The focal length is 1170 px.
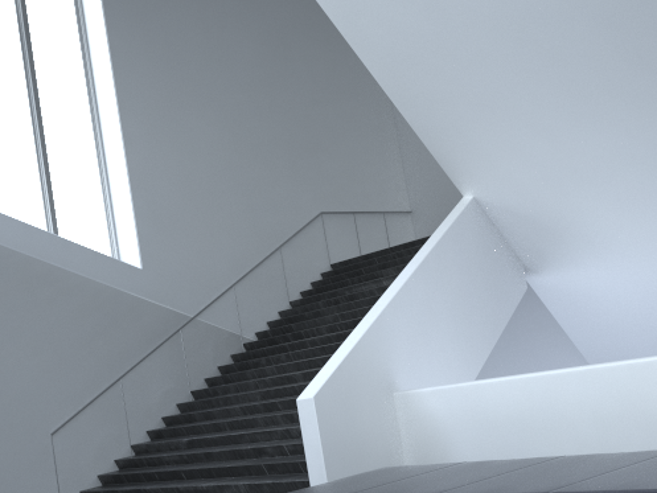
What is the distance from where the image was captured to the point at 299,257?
77.8ft

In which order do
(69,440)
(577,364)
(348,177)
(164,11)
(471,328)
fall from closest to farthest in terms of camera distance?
(471,328) < (69,440) < (164,11) < (577,364) < (348,177)

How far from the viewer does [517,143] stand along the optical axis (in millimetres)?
15700

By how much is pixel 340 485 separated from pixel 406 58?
7006mm

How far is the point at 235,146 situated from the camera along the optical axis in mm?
22848

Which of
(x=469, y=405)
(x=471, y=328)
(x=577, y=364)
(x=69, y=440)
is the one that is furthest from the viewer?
(x=577, y=364)

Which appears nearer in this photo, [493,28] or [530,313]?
[493,28]

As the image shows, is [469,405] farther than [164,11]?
No

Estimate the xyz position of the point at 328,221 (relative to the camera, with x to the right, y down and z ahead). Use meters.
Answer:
(0.01, -0.53, 24.68)

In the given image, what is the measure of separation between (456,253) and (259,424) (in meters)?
3.75

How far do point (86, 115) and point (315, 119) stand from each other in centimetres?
573

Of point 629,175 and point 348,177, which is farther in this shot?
point 348,177

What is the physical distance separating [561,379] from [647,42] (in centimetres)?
369

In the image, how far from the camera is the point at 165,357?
803 inches

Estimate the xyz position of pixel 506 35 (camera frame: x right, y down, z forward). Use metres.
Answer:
(2.08, -2.47, 13.49)

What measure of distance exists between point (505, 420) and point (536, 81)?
13.6ft

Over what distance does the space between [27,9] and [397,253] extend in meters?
7.84

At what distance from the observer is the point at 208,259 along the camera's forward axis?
21656 millimetres

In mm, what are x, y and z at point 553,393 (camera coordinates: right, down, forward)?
(2365, 1545, 12248)

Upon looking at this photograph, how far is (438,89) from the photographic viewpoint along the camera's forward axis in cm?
1554

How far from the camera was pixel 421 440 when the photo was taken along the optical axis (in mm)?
14064

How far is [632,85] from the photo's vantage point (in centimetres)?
1303

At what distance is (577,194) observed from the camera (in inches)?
634
